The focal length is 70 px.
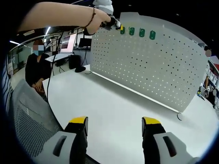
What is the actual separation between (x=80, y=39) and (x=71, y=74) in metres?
2.591

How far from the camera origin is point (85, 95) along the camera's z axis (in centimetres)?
32.0

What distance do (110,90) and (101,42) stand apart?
0.306 meters

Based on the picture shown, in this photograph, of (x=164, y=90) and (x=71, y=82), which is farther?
(x=71, y=82)

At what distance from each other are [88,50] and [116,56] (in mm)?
2280

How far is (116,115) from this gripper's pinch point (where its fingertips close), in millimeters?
138

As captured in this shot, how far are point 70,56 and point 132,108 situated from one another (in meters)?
0.714

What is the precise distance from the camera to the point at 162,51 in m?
0.238

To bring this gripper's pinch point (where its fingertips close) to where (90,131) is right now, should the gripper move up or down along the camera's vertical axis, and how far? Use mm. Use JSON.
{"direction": "down", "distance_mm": 92}

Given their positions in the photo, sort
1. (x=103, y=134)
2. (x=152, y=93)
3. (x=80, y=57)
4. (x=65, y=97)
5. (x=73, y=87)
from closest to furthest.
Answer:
(x=103, y=134)
(x=65, y=97)
(x=152, y=93)
(x=73, y=87)
(x=80, y=57)

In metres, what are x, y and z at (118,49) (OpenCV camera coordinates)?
(0.026, -0.185, 0.357)

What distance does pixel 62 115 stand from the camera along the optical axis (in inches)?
7.82

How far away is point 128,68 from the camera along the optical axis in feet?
1.202

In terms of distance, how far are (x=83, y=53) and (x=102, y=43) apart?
2.235 metres

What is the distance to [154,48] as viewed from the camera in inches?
9.98

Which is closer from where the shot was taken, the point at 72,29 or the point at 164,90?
the point at 164,90

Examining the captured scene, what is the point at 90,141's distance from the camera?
0.153 m

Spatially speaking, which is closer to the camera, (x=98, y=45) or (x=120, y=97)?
(x=120, y=97)

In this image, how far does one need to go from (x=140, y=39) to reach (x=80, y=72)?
480 mm

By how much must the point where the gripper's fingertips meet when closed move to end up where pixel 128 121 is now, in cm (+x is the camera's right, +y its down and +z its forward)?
(4.1, 8.0, 10.7)

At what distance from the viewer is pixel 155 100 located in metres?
0.339

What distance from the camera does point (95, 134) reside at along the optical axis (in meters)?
0.177

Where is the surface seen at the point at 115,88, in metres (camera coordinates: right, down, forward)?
(0.010, 0.027, 0.404)

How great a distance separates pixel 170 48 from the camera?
20.9cm

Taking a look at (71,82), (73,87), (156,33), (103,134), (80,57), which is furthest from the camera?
(80,57)

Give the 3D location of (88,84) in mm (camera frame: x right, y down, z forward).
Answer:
(-145, 6, 399)

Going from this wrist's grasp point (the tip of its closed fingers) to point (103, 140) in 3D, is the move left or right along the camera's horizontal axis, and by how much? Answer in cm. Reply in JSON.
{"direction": "left", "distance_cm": 4.1}
